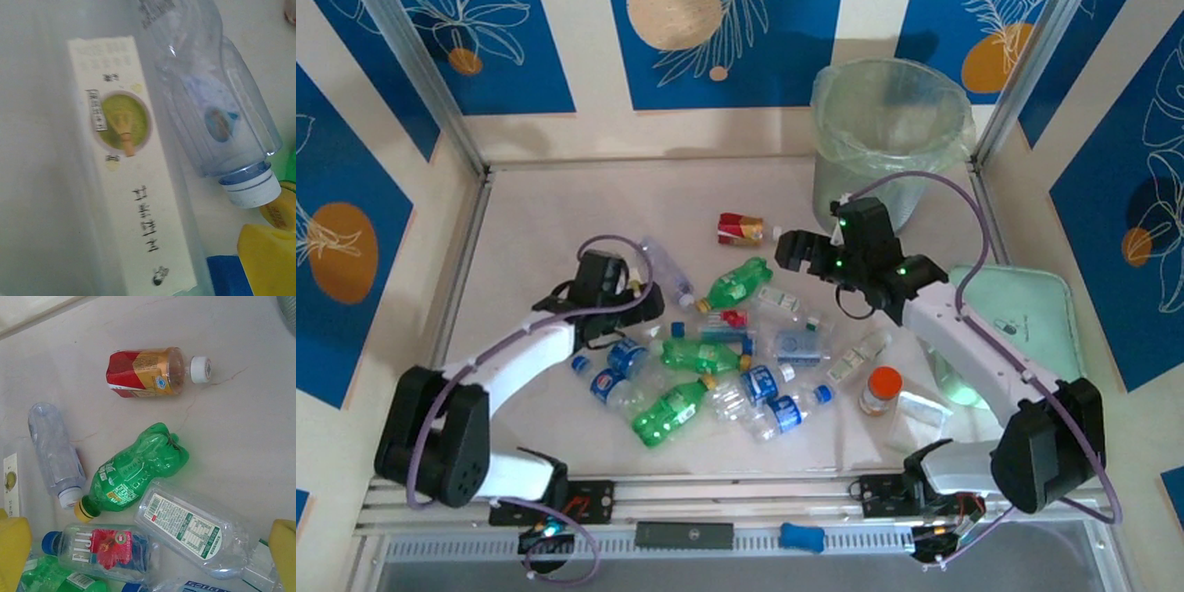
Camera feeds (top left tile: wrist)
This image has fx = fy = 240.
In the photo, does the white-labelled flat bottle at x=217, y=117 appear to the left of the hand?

No

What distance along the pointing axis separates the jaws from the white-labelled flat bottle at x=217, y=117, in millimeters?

65 mm

